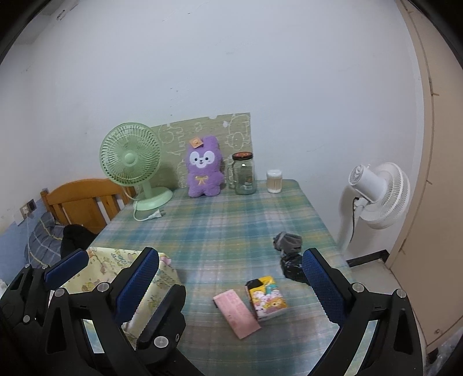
If this photo were mirrored horizontally, which would appear on the left, the pink packet seen at (232, 307) or the green fan?

The pink packet.

If the pink packet seen at (232, 307) and the green fan got mixed up and traded places, where would the green fan sit relative to the pink packet seen at (232, 307) afterward, left or right?

Right.

Which wording, farther from or closer to, turns 'the purple plush is ___ the lens than the pink packet seen at (232, 307)' into a correct statement?

Farther from.

Towing the pink packet seen at (232, 307) and the green fan away from the lens together, is the green fan the trailing one?

No.

If the photo is trimmed a little at a time from the bottom, which of the pink packet seen at (232, 307) or the purple plush gets cut off first?

The pink packet.

Which would need the larger protective sleeve, the purple plush or the yellow cartoon-print box seen at (267, 302)?

The purple plush.

